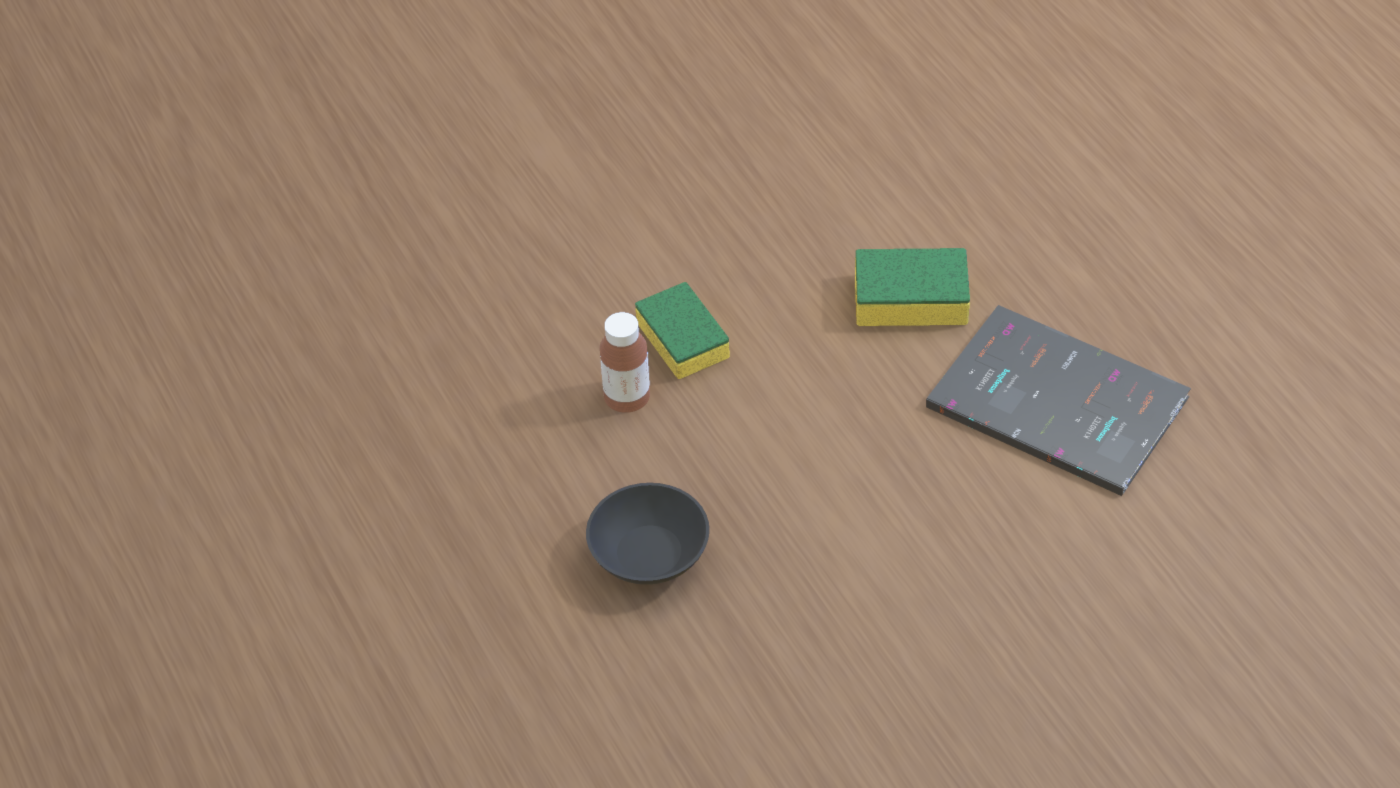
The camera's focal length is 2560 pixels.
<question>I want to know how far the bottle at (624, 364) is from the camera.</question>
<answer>2.33m.</answer>
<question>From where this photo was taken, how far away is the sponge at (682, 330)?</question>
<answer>2.40m.</answer>
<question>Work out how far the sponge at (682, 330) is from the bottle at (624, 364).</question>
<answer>0.10m.</answer>
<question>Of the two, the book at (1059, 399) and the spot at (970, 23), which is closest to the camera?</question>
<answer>The book at (1059, 399).</answer>
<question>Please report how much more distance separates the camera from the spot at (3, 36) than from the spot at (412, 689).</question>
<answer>0.57m.</answer>
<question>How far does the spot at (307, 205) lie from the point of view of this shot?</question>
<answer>2.57m.</answer>
